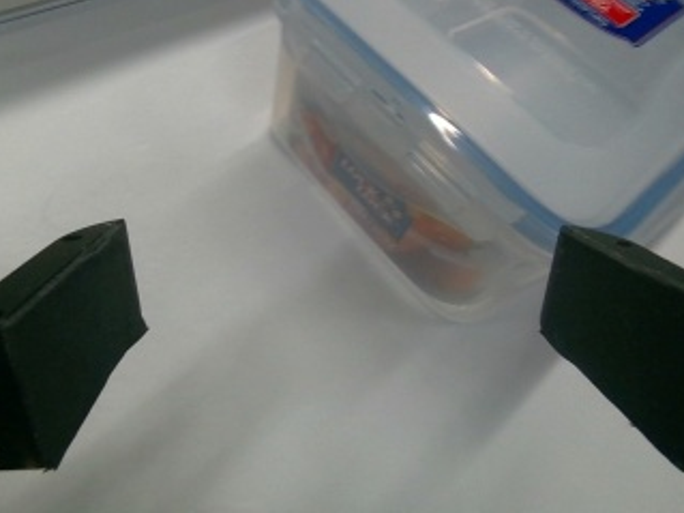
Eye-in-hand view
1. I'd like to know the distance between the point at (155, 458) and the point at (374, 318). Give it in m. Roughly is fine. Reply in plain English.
~0.08 m
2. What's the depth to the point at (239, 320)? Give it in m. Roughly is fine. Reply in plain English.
0.15 m or so.
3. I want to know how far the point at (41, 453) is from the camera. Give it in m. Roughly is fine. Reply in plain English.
I'd estimate 0.06 m.
